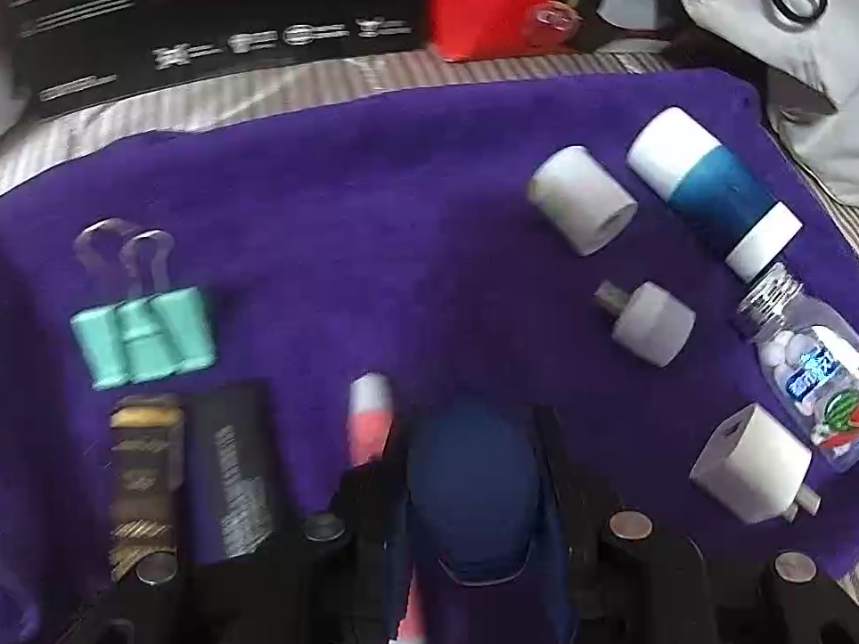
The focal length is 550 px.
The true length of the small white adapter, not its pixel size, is 3.5 centimetres.
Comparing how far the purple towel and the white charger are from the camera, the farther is the purple towel.
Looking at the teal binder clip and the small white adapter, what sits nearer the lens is the teal binder clip.
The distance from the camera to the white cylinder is 19.1 centimetres.
